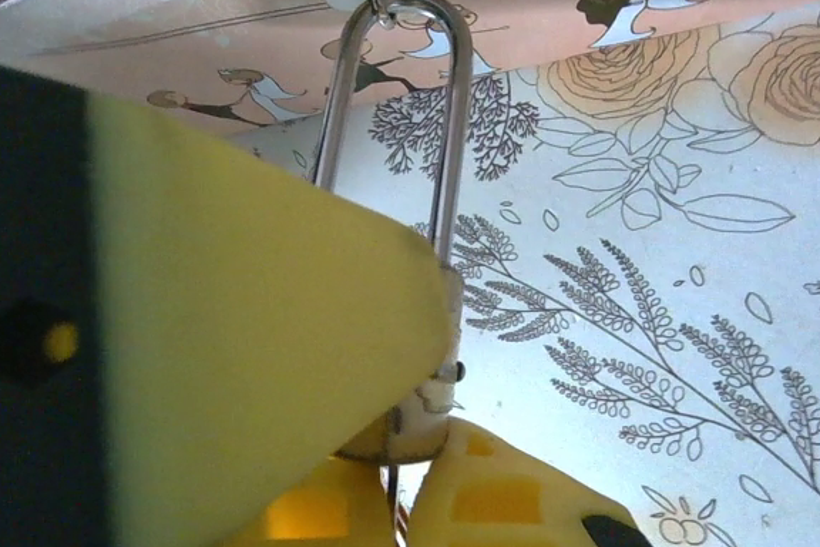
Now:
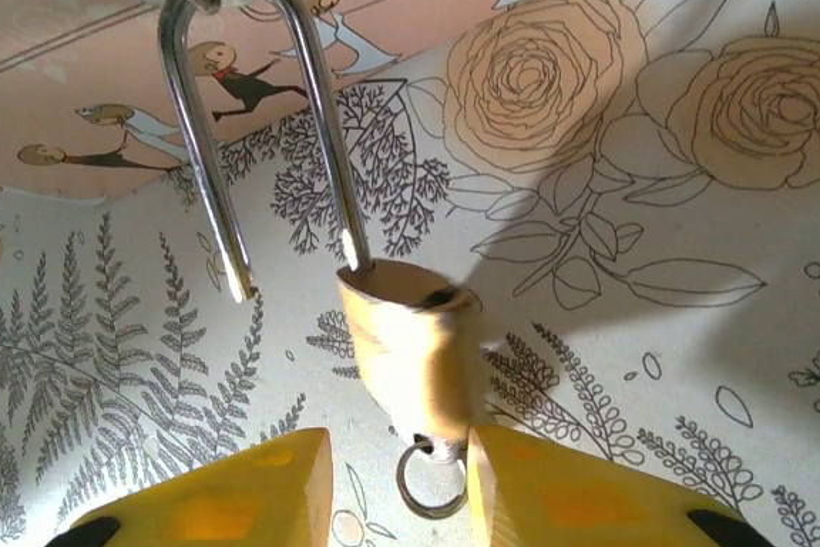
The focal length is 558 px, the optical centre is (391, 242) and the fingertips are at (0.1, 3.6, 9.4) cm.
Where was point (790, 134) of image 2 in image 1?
out of view
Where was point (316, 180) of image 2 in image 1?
[415, 112]
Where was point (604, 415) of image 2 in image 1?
[654, 312]
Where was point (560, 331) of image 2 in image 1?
[623, 246]
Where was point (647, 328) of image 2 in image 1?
[696, 246]
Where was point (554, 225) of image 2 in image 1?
[627, 163]
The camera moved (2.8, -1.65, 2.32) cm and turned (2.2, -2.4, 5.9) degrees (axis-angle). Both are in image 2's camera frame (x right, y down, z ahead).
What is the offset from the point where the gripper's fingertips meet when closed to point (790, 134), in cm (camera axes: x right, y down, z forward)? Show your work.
Match in image 1: out of view, so can't triangulate
Depth ≈ 8.8 cm
Right of the camera = (x − centre x) × depth ÷ focal length = (790 − 391) × 8.8 ÷ 558 = 6.3 cm
Down from the camera = (y − centre y) × depth ÷ focal length = (134 − 242) × 8.8 ÷ 558 = -1.7 cm
Offset = (right, down, depth) − fingertips = (6.3, -1.7, 8.8) − (0.1, 3.6, 9.4) = (6.2, -5.3, -0.6) cm
Between the fingers? no
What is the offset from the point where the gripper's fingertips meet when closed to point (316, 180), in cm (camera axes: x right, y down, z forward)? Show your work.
Match in image 1: (415, 112)
Lens distortion: small
Corrected for the turn = (415, 112) rotated by (-2.2, 2.4, -5.9) degrees = (426, 131)
Parallax in x = 426 − 316 = 110 px
Pixels from centre = 426 − 391 = 35 px
Depth = (focal length × move right − pixels from centre × move ahead) ÷ parallax = (558 × 2.8 − 35 × 2.32) ÷ 110 = (1562.4 − 81.2) ÷ 110 = 1481.2 ÷ 110 = 13.5 cm
Right of the camera = (x − centre x) × depth ÷ focal length = (316 − 391) × 13.5 ÷ 558 = -1.8 cm
Down from the camera = (y − centre y) × depth ÷ focal length = (180 − 242) × 13.5 ÷ 558 = -1.5 cm
Offset = (right, down, depth) − fingertips = (-1.8, -1.5, 13.5) − (0.1, 3.6, 9.4) = (-1.9, -5.1, 4.1) cm
Between the fingers? no
